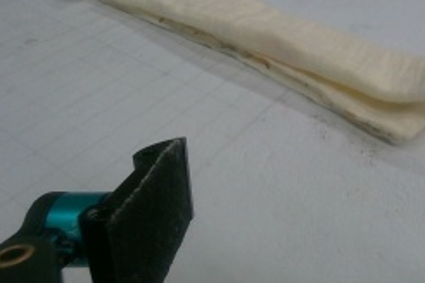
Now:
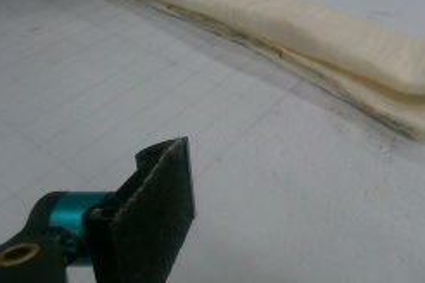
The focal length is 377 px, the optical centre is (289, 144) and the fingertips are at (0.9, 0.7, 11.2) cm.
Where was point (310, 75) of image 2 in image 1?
[295, 85]
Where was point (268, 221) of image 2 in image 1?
[256, 221]
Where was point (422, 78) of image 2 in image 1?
[400, 87]
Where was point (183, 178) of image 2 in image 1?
[181, 179]
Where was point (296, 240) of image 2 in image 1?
[282, 239]
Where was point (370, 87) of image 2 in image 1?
[352, 95]
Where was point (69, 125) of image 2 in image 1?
[65, 132]
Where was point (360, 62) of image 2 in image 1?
[342, 73]
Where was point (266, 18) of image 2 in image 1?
[254, 31]
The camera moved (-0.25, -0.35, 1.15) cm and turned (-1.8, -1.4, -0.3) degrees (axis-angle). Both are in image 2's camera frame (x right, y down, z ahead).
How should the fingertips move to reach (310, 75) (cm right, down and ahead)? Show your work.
In image 1: (295, 85)
Lens distortion: small
Without the rotation = (295, 85) rotated by (1.8, 1.4, 0.3) degrees = (305, 73)
Parallax in x = 305 − 310 = -5 px, too small to triangulate
Depth by eye ≈ 24.5 cm
Right of the camera = (x − centre x) × depth ÷ focal length = (310 − 289) × 24.5 ÷ 377 = 1.4 cm
Down from the camera = (y − centre y) × depth ÷ focal length = (75 − 144) × 24.5 ÷ 377 = -4.5 cm
From the fingertips = (right, down, depth) − fingertips = (1.4, -4.5, 24.5) − (0.9, 0.7, 11.2) = (0.5, -5.2, 13.3) cm
Would closing now pinch that exact spot? no
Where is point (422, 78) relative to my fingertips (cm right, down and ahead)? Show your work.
In image 1: (400, 87)
Lens distortion: small
Without the rotation = (400, 87) rotated by (1.8, 1.4, 0.3) degrees = (411, 75)
Parallax in x = 411 − 422 = -11 px
Pixels from centre = 411 − 289 = 122 px
Depth = (focal length × move right − pixels from centre × move ahead) ÷ parallax = (377 × (-0.25) − 122 × 1.15) ÷ (-11) = (-94.25 − 140.3) ÷ (-11) = -234.55 ÷ (-11) = 21.3 cm
Right of the camera = (x − centre x) × depth ÷ focal length = (422 − 289) × 21.3 ÷ 377 = 7.5 cm
Down from the camera = (y − centre y) × depth ÷ focal length = (78 − 144) × 21.3 ÷ 377 = -3.7 cm
From the fingertips = (right, down, depth) − fingertips = (7.5, -3.7, 21.3) − (0.9, 0.7, 11.2) = (6.6, -4.4, 10.1) cm
Would closing now pinch that exact spot? no
